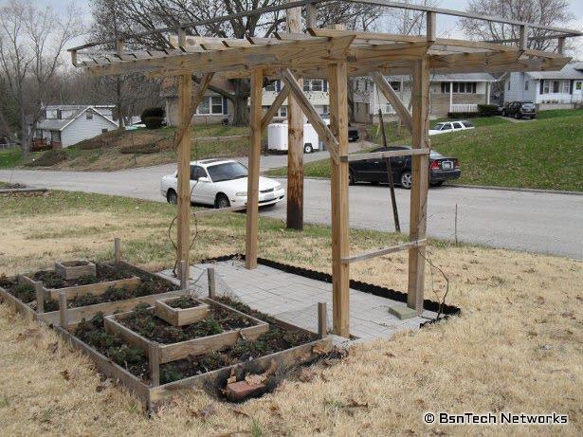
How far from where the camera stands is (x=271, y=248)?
34.7 feet

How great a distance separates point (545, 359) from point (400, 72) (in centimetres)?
347

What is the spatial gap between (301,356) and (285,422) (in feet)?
3.52

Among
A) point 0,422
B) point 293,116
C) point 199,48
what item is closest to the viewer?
point 0,422

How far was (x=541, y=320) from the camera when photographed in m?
6.39

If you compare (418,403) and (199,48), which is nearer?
(418,403)

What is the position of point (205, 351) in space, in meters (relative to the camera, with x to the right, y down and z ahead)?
(-0.71, 1.09, 5.23)

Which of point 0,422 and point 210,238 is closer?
point 0,422

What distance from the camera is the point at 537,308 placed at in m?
6.86

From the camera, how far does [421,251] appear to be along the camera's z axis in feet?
22.3

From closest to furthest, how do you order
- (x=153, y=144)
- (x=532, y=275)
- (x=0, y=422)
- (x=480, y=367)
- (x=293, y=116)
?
(x=0, y=422) < (x=480, y=367) < (x=532, y=275) < (x=293, y=116) < (x=153, y=144)

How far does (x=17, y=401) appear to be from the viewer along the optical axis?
462 centimetres

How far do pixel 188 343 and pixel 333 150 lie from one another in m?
2.10

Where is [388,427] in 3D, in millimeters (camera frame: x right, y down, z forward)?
(641, 1390, 4207)

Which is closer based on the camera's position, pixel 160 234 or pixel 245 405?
pixel 245 405

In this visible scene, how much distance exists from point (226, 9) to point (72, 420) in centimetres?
3664

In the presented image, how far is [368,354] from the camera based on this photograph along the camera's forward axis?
17.9ft

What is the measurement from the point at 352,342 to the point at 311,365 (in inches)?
29.6

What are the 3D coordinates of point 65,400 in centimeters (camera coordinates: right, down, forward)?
(-164, 132, 461)

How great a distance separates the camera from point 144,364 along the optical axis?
16.6ft

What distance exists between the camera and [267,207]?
1856cm

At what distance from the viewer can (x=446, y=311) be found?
268 inches

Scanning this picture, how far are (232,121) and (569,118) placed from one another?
86.8 ft
